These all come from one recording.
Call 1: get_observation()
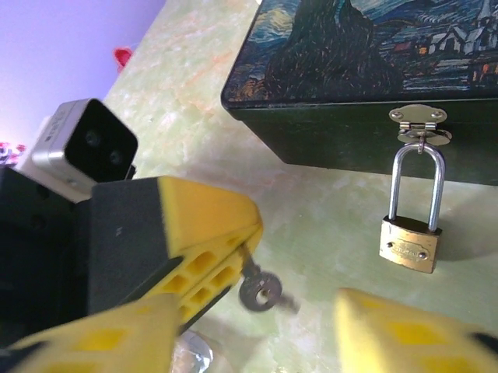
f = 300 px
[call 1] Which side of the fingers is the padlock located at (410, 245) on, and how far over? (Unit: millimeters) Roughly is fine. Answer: 86 millimeters to the right
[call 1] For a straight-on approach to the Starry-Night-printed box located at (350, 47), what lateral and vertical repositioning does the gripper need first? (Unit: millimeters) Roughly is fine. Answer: 51 millimeters to the right, then 73 millimeters up
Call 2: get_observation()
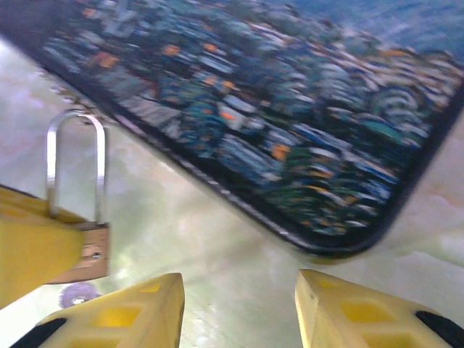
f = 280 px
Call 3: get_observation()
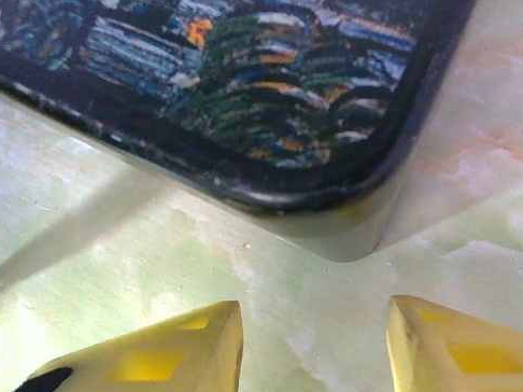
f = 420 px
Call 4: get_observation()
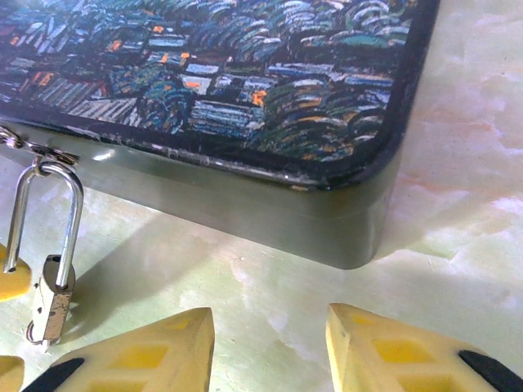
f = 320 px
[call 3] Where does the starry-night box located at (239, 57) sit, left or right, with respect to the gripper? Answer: left
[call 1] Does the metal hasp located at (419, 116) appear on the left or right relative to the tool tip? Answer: right
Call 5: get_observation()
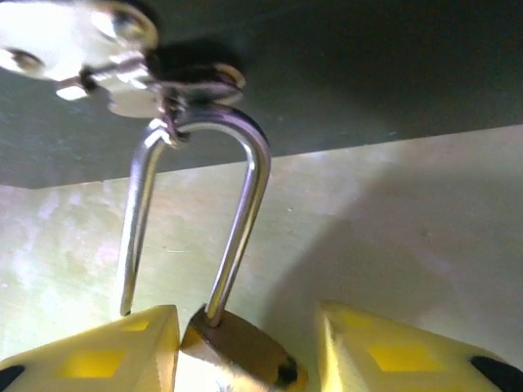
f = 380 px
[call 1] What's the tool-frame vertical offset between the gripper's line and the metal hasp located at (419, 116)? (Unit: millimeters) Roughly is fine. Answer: 45 millimeters up
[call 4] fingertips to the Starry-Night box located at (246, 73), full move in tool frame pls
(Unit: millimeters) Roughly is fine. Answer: 6 millimeters to the left, then 67 millimeters up, then 11 millimeters forward
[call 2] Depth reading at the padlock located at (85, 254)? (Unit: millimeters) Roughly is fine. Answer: 129 millimeters
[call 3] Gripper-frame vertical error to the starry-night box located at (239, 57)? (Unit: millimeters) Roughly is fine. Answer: 57 millimeters up
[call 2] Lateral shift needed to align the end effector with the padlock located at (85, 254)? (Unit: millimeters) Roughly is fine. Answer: 70 millimeters to the left
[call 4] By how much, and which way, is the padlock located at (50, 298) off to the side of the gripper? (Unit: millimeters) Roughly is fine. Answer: 93 millimeters to the left
